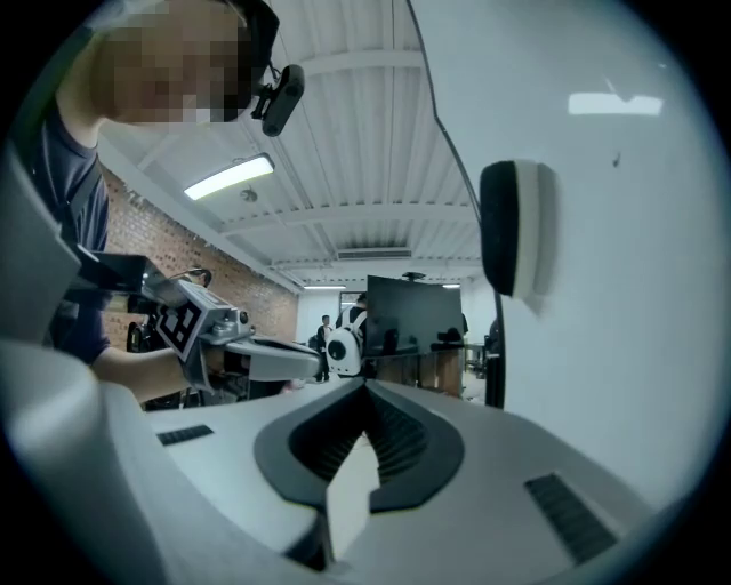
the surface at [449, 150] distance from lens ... 4.6 ft
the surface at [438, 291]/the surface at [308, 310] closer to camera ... the surface at [438, 291]
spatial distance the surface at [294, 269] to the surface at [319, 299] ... 3.9 ft
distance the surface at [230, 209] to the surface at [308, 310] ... 10.3 ft
